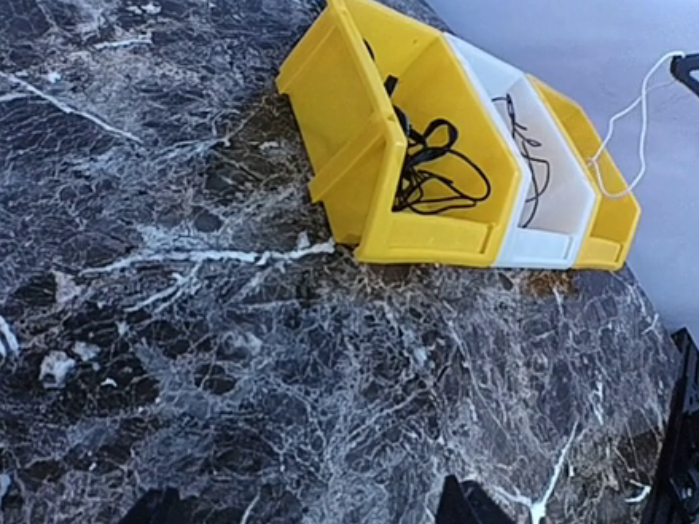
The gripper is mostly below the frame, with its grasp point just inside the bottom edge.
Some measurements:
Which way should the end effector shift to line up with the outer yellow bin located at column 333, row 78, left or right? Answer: Right
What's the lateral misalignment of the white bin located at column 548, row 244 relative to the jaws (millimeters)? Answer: Right 185 mm
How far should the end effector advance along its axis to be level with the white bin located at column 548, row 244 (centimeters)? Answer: 28.6 cm
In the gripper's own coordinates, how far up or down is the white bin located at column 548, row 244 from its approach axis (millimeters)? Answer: Down 85 mm
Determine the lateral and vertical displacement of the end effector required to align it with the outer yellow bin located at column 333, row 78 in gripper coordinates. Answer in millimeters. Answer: Right 16 mm and up 36 mm
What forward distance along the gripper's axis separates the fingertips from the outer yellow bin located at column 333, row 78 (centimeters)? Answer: 27.2 cm
